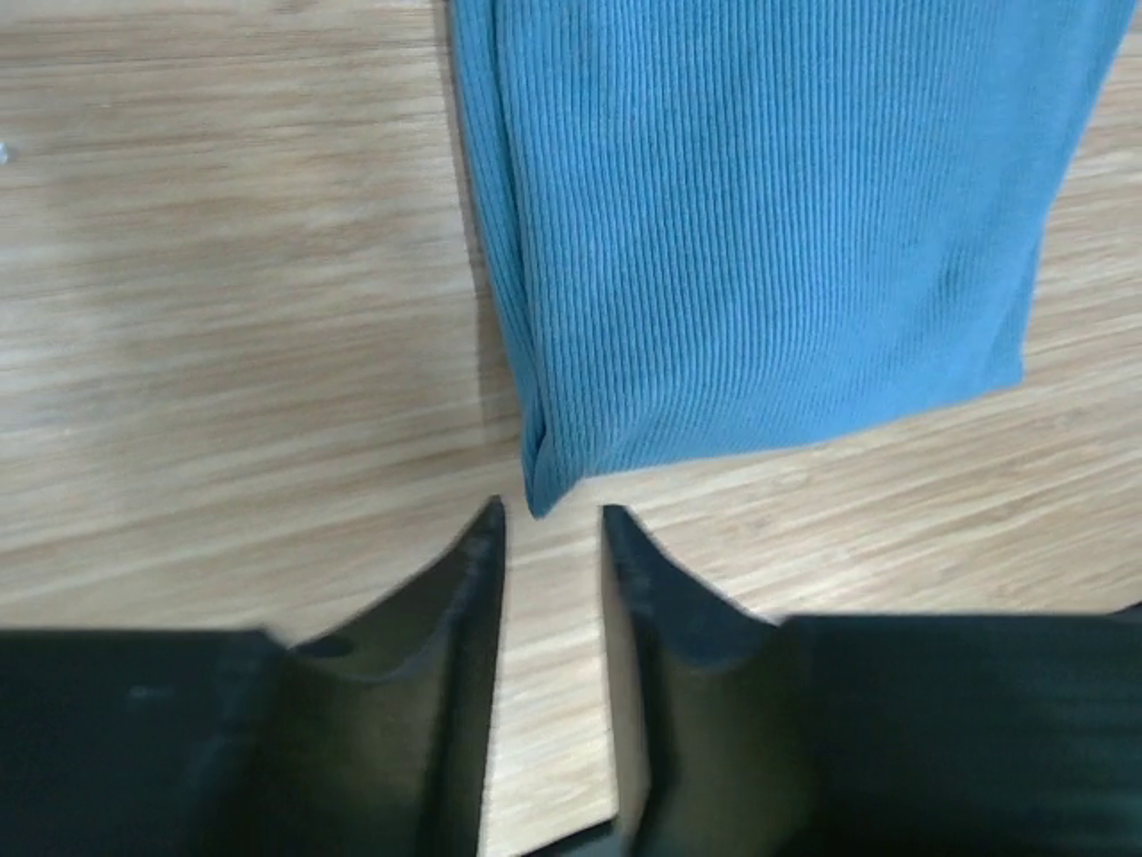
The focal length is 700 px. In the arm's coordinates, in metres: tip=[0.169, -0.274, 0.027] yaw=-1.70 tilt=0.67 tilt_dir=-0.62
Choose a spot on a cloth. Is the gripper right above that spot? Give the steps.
Cloth: at (762, 213)
Spot straight below the gripper: (550, 511)
Gap right in the picture ≈ 0.040 m
Gap up in the picture ≈ 0.063 m
Picture right, in the arm's axes = (cos(yaw), sin(yaw)) = (cos(-1.70), sin(-1.70)) = (-0.129, -0.992)
Picture up, in the arm's axes = (-sin(yaw), cos(yaw)) = (0.992, -0.129)
Move = gap right × picture right + gap up × picture up = 0.040 × (-0.129, -0.992) + 0.063 × (0.992, -0.129) = (0.057, -0.048) m
Goal = tip + move = (0.169, -0.274) + (0.057, -0.048) = (0.226, -0.322) m
Distance to move = √(0.057² + (-0.048)²) = 0.075 m
Lined up (within 0.02 m)? 0.075 ≥ 0.02, so no
